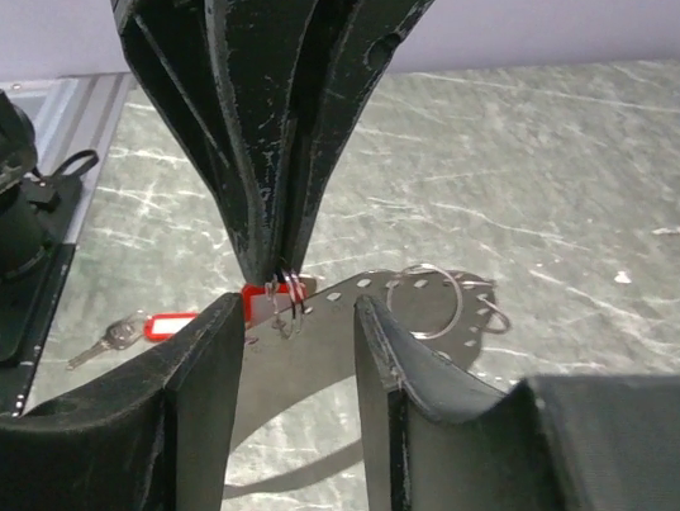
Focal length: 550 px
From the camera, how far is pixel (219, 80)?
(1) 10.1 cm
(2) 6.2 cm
(1) 10.1 cm
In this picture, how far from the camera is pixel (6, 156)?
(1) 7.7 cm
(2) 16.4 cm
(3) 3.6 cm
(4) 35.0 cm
(4) 35.0 cm
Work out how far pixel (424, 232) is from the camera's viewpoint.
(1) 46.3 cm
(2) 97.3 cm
(1) 46.3 cm
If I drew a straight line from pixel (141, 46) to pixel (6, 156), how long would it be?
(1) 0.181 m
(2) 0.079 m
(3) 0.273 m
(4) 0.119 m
(3) 0.273 m
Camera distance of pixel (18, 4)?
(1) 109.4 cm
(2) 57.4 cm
(2) 57.4 cm
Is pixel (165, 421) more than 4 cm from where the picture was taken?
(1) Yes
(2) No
(1) Yes
